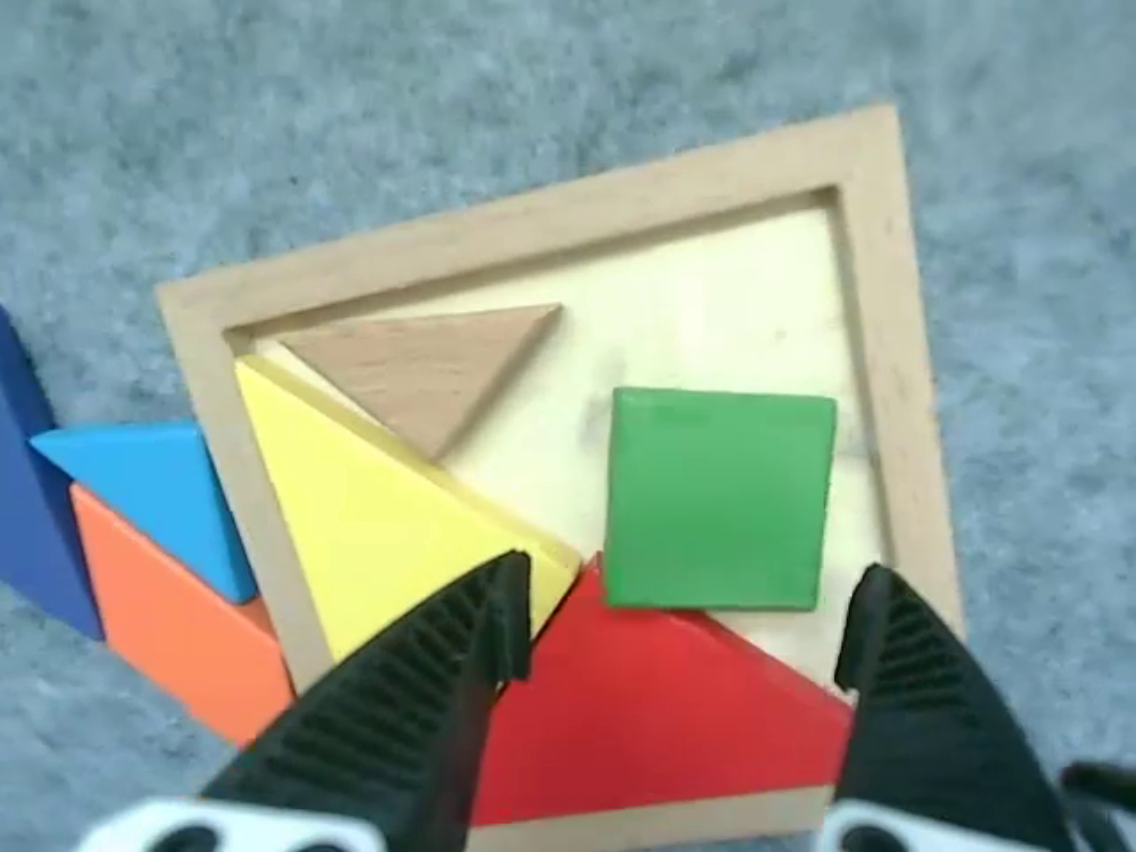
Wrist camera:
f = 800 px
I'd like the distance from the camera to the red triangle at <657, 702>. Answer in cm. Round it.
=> Approx. 14 centimeters
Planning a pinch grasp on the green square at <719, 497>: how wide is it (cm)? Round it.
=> Approx. 3 centimeters
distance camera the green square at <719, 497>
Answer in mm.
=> Approx. 128 millimeters
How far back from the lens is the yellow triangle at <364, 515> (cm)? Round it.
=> Approx. 14 centimeters
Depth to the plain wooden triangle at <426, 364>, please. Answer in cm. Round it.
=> Approx. 13 centimeters
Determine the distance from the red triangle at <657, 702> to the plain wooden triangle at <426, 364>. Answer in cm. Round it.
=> Approx. 7 centimeters
